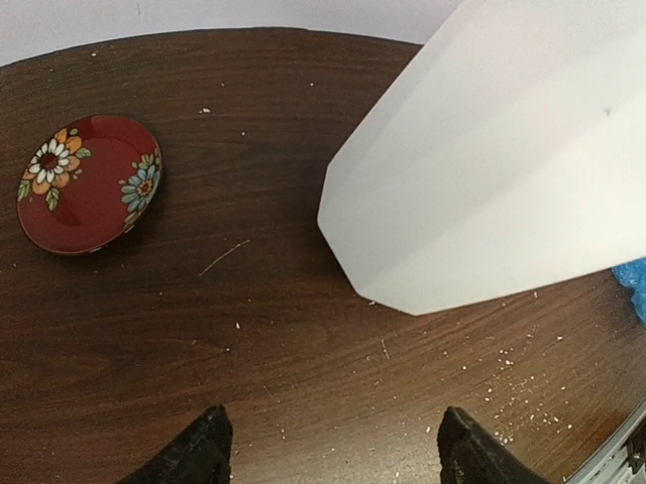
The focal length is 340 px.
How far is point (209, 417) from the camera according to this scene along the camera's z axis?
0.267 feet

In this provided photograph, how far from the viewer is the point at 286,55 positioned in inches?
15.99

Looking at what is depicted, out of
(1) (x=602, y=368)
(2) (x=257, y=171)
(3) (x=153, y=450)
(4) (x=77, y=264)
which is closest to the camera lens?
(3) (x=153, y=450)

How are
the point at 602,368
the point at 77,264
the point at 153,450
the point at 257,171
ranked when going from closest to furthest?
1. the point at 153,450
2. the point at 77,264
3. the point at 257,171
4. the point at 602,368

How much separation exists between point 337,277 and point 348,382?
0.311ft

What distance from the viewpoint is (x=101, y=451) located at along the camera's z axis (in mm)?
197

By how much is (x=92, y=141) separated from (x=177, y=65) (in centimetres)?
15.3

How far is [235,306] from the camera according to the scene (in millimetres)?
275

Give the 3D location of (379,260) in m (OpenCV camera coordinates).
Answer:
(0.035, 0.006, 0.246)

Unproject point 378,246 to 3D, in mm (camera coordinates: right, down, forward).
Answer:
(33, -4, 240)

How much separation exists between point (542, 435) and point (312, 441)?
0.27 m

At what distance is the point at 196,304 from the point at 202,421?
0.664ft

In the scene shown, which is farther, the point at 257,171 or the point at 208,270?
the point at 257,171

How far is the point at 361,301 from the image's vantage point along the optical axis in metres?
0.31

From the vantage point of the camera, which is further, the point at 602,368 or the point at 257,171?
the point at 602,368

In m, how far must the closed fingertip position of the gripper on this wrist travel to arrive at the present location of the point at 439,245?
0.13

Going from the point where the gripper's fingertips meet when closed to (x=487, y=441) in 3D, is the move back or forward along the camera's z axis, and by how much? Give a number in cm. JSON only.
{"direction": "back", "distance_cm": 2.5}

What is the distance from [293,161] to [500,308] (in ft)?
0.91

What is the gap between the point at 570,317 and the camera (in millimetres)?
375

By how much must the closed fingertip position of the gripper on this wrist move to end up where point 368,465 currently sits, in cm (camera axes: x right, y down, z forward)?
(3.1, 13.0, 15.8)

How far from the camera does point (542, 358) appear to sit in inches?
13.32

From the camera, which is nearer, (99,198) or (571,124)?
(571,124)

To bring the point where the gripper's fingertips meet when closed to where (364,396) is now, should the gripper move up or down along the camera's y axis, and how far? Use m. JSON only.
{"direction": "down", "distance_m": 0.072}

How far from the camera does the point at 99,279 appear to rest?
0.814 feet

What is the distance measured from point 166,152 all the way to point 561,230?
1.115 ft

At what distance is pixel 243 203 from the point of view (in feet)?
1.02

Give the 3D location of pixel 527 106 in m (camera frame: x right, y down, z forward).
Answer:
(0.083, -0.062, 0.119)
